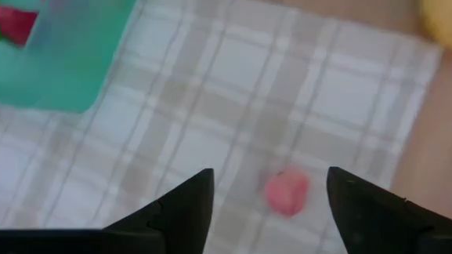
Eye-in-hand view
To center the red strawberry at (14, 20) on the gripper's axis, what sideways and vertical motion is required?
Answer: Move the gripper 19 centimeters to the left and 7 centimeters up.
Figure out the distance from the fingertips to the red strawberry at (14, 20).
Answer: Close to 24 centimeters.
